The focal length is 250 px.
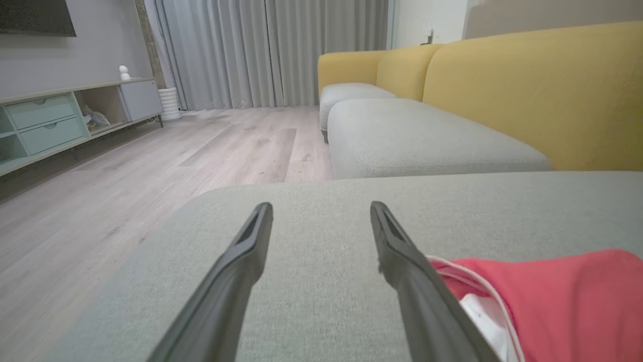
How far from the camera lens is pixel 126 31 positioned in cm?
247.0

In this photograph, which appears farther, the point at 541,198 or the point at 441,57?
the point at 441,57

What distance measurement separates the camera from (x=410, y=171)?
2.066 feet

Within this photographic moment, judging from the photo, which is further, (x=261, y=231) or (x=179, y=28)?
(x=179, y=28)

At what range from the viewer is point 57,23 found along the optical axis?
1.690 m

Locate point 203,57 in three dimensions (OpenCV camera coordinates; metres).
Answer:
(-1.599, -1.831, 3.279)

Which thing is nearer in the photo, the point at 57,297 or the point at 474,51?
the point at 57,297

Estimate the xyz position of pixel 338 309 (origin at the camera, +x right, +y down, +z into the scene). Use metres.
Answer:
(0.016, 0.107, 0.222)

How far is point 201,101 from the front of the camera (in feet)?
11.583

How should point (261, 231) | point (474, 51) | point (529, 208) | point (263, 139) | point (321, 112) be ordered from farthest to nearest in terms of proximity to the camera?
point (263, 139)
point (321, 112)
point (474, 51)
point (529, 208)
point (261, 231)

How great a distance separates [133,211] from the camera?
111.2 centimetres

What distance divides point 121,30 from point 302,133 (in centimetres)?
220.8

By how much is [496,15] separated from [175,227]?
1835 mm

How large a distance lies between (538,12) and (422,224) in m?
1.401

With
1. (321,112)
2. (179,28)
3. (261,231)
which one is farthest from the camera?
(179,28)

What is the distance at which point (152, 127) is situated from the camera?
2632 mm

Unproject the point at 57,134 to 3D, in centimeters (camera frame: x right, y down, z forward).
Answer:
(-169.2, -36.8, 148.9)

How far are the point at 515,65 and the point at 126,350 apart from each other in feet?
3.945

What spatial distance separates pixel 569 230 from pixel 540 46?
786 millimetres

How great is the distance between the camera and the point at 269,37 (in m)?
3.217

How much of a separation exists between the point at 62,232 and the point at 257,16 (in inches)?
127.24

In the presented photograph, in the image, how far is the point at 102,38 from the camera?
2178 mm

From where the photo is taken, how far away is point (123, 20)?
2430 mm
